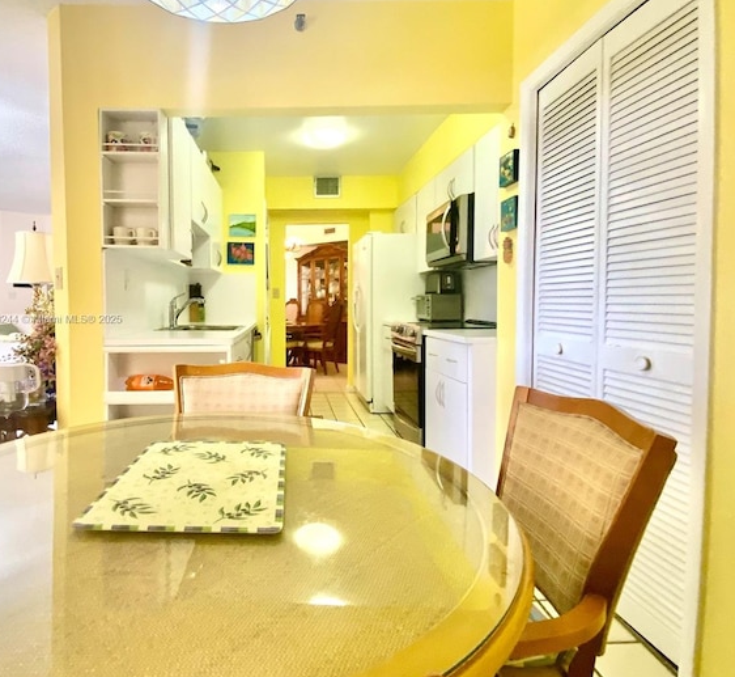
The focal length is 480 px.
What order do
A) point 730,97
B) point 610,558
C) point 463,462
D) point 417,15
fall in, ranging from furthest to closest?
1. point 463,462
2. point 417,15
3. point 730,97
4. point 610,558

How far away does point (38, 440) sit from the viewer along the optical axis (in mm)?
1366

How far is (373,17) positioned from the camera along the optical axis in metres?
2.23

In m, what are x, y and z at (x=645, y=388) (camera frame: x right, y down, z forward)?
(0.87, 0.16, 1.48)

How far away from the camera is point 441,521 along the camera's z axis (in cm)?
89

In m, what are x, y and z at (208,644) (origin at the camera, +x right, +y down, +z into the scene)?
(-0.18, 0.35, 0.56)

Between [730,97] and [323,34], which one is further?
[323,34]

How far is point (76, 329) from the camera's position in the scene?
7.59 ft

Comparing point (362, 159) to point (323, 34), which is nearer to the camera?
point (323, 34)

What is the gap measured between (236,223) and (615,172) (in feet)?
11.5

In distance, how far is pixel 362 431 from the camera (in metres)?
1.50

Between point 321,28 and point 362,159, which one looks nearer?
point 321,28

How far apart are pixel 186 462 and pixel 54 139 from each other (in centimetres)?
195

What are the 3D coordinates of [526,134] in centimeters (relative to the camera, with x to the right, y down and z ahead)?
(73, -93, 213)

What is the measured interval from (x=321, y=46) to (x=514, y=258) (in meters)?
1.38

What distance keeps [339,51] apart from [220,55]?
57 cm

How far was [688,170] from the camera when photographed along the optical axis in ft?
4.21

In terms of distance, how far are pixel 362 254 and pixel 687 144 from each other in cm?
366

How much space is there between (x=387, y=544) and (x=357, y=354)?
4549 millimetres

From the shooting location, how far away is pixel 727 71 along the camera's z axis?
3.66 ft

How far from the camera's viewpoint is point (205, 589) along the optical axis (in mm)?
663

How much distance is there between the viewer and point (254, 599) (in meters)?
0.64

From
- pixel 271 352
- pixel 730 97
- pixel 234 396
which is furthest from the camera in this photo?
pixel 271 352
